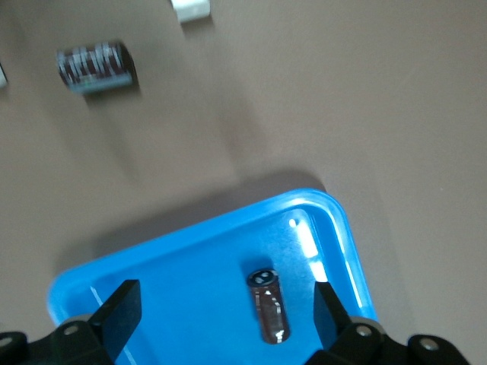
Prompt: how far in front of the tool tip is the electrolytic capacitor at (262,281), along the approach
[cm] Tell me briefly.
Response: Approximately 9.3 centimeters.

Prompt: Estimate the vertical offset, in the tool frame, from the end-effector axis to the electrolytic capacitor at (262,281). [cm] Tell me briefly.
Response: Move 3.1 centimeters down.

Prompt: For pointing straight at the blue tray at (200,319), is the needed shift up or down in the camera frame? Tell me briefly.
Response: Head down to aim at the blue tray.

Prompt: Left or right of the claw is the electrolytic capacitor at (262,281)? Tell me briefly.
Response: My answer: right.

